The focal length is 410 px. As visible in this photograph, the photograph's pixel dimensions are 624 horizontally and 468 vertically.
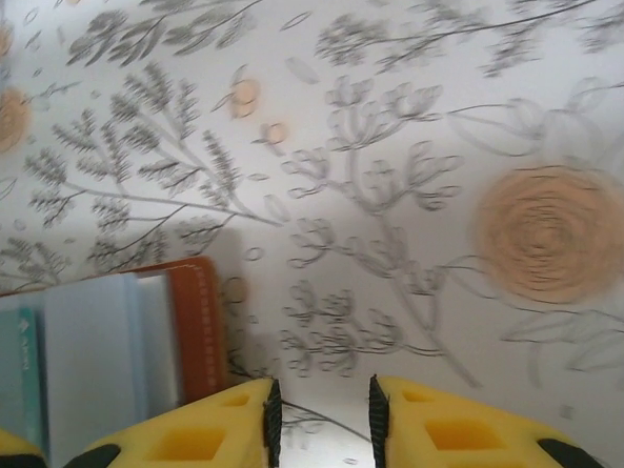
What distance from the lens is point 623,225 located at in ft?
0.346

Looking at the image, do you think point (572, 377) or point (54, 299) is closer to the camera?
point (572, 377)

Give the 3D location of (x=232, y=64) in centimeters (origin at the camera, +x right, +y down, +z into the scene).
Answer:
(-2.9, -6.1, 14.9)

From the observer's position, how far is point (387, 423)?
7.4cm

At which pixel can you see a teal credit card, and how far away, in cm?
(7, 367), 13.8 cm

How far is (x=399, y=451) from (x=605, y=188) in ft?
0.298

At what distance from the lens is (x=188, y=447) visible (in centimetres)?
7.1

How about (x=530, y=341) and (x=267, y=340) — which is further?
(x=267, y=340)

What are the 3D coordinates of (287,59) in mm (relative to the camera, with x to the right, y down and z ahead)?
(-8, -60, 142)

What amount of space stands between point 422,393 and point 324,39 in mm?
115

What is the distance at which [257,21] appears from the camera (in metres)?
0.147

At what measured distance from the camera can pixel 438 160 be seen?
0.123 metres

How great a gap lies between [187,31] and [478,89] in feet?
0.356

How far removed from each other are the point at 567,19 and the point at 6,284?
0.226 metres

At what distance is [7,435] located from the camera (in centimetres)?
11.5

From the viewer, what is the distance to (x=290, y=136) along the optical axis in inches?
5.47

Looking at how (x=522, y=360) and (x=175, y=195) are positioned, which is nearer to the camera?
(x=522, y=360)

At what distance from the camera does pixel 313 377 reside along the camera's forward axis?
5.06 inches
